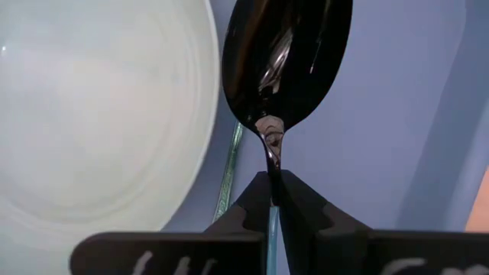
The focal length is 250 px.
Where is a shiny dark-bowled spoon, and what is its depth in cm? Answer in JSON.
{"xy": [287, 37], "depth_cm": 9.2}
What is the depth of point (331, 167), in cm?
15.1
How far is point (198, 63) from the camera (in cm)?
14.9
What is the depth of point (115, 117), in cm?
17.3
